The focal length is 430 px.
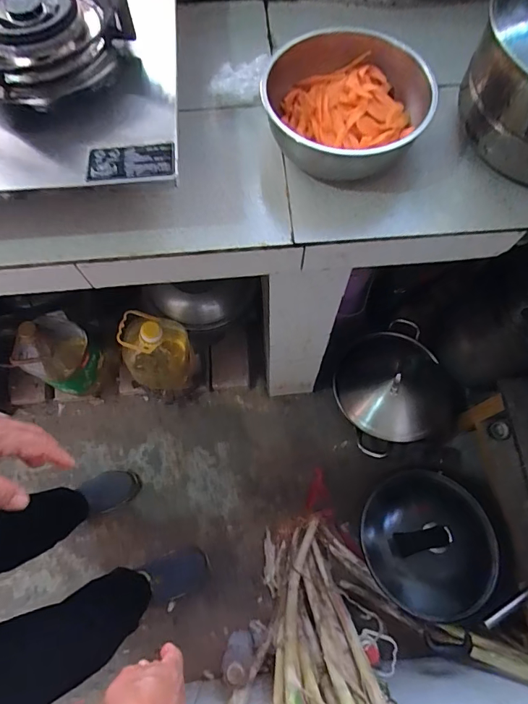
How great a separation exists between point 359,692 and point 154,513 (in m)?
0.644

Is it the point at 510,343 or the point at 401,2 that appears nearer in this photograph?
the point at 401,2

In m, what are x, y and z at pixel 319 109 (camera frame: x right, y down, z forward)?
(0.073, -0.320, 0.566)

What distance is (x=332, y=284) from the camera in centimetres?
68.2

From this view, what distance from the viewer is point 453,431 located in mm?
1238

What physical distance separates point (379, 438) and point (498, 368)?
333mm

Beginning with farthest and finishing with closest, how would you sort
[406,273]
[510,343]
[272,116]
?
[406,273]
[510,343]
[272,116]

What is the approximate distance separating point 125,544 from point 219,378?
1.656ft

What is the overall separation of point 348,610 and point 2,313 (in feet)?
3.621

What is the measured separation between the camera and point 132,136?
49.2cm

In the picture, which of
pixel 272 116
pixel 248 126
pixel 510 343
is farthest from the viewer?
pixel 510 343

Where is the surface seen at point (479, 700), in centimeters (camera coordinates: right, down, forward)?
(41.3, 66.9, 82.5)

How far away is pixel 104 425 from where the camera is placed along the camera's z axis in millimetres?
1249

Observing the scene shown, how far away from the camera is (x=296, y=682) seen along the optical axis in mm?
764

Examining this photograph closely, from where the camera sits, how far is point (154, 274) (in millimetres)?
590

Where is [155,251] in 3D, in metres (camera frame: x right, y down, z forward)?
(-0.138, -0.128, 0.549)

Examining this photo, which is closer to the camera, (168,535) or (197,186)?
(197,186)

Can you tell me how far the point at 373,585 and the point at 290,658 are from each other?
35.2cm

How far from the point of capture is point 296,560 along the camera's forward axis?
102.7 cm

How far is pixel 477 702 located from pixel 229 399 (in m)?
0.859

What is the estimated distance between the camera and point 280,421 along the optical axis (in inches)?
48.97

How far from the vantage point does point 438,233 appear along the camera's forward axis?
0.563m

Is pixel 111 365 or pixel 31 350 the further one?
pixel 111 365
